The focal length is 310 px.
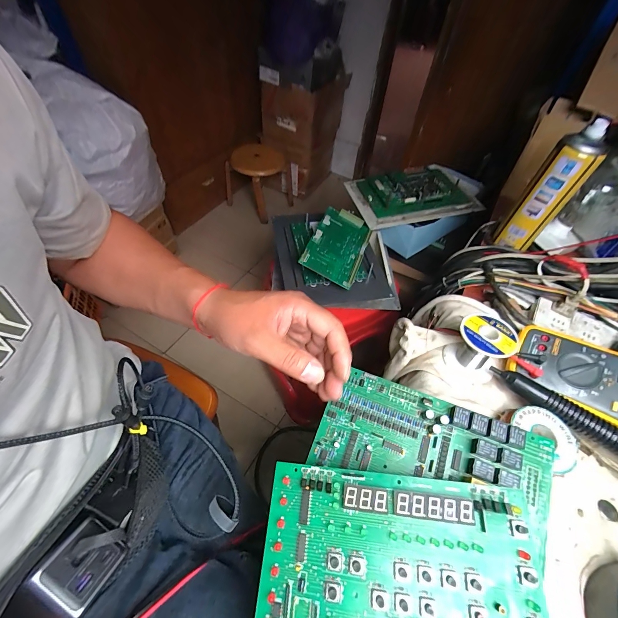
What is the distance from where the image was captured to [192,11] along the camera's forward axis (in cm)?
104.2

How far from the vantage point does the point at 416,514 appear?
25.8 centimetres

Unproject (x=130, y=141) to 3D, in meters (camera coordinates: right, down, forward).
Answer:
(-0.474, -0.445, 0.815)

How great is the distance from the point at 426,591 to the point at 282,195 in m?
1.67

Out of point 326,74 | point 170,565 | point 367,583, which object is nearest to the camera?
point 367,583

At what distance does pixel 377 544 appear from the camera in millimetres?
257

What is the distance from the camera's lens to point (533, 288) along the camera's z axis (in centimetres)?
48.9

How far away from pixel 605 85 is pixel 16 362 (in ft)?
3.25

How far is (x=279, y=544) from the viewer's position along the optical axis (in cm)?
26.4

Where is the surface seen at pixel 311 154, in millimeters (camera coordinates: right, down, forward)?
(10, -745, 1485)

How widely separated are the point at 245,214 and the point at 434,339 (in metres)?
1.42

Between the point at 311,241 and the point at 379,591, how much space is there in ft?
1.81

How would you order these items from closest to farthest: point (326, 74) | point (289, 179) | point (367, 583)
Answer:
point (367, 583)
point (326, 74)
point (289, 179)

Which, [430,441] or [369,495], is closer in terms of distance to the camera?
[369,495]

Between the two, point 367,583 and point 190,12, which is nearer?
point 367,583

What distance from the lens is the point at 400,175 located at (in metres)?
0.84

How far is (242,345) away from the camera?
0.25 m

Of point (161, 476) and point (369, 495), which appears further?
point (161, 476)

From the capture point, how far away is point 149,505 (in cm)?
31.3

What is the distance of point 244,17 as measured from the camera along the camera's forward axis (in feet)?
3.70

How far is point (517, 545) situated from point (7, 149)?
0.44 m

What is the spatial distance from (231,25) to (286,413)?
55.73 inches

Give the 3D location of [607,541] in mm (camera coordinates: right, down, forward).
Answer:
(294, 229, 303)
